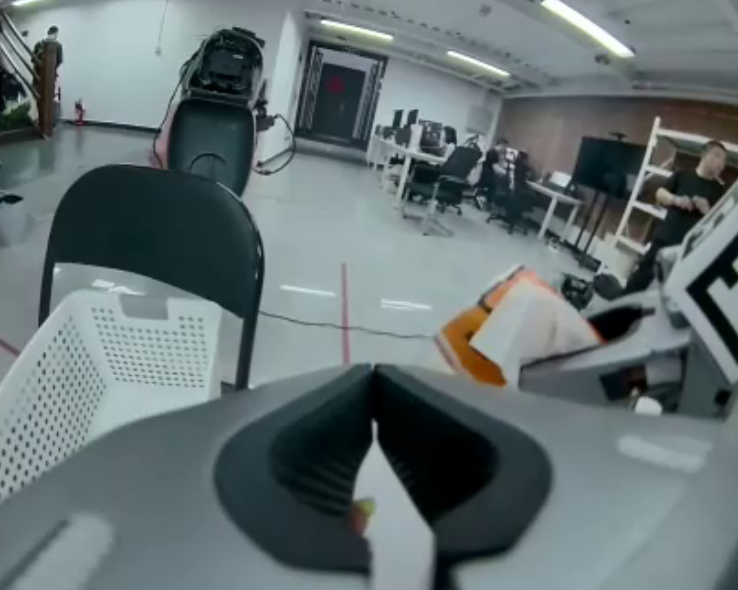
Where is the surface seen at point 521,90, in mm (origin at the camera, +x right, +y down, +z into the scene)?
(3213, -4029, 4180)

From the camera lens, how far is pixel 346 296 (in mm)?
1573

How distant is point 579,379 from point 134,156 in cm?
375.5

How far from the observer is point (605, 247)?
298.3 centimetres

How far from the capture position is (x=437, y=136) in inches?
110.43

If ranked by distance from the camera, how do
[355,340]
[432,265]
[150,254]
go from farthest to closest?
[432,265] → [355,340] → [150,254]

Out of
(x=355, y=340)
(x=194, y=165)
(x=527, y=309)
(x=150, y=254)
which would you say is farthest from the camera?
(x=355, y=340)

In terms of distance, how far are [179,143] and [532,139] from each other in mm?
5893

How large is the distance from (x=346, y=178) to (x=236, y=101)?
3.509 meters

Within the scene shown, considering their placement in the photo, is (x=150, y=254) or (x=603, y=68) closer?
(x=150, y=254)

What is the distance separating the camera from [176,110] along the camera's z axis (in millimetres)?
710

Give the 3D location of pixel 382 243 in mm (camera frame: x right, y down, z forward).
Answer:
(117, -427, 2289)

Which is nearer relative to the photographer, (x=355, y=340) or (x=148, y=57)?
(x=355, y=340)

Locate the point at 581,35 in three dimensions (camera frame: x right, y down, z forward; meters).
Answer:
(2.577, -2.852, 1.795)

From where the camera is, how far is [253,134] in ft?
2.826

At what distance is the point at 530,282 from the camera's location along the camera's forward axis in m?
0.188

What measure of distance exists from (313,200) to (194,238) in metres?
2.657

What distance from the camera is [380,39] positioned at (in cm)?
365.4

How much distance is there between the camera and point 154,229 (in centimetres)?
36.8

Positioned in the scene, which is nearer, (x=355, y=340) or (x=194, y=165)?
(x=194, y=165)

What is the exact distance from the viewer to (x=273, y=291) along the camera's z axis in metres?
1.447

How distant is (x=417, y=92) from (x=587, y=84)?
312.5 cm

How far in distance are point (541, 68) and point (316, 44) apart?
431.2 cm
